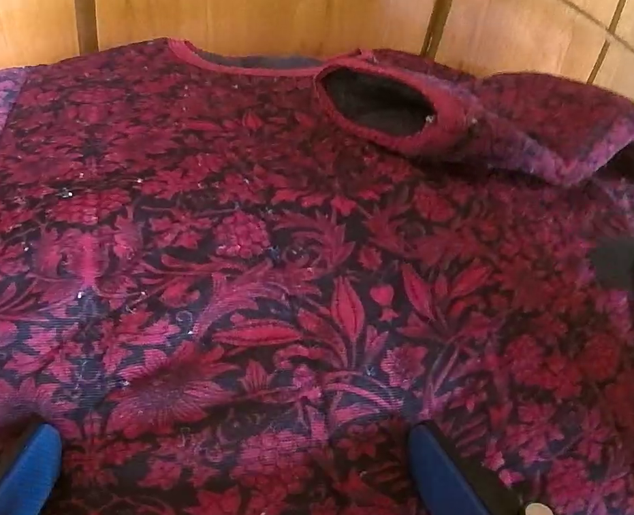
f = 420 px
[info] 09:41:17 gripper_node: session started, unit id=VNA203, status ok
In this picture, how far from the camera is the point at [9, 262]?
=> It's 0.106 metres away.
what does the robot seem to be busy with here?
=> handling or folding a piece of clothing
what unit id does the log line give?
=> VNA203
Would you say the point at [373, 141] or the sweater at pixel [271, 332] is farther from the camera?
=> That's the point at [373, 141].
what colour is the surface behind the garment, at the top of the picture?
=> it's a light, orangey brown.
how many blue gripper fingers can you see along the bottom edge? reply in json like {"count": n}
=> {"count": 2}
